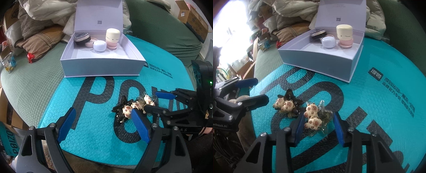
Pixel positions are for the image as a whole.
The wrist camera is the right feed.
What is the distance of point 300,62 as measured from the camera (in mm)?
199

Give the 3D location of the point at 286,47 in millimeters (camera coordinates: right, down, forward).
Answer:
(-105, -145, 224)

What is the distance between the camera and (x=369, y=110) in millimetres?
129

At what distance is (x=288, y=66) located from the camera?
23.5cm

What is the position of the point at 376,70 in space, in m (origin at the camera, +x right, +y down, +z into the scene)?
(0.152, -0.056, 0.173)

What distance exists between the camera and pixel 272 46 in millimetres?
432

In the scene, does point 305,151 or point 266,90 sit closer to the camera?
point 305,151

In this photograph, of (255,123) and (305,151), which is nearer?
(305,151)

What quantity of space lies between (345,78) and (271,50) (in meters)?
0.454

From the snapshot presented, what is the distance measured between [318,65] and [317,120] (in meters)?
0.118

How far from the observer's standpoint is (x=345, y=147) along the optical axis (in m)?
0.104

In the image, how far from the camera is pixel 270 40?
0.491 m

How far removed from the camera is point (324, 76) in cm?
18.6

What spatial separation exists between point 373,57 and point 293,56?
242mm

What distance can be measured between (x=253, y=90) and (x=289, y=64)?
15.8 cm

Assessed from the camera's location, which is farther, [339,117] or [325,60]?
[325,60]

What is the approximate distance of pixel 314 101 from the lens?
0.159 metres
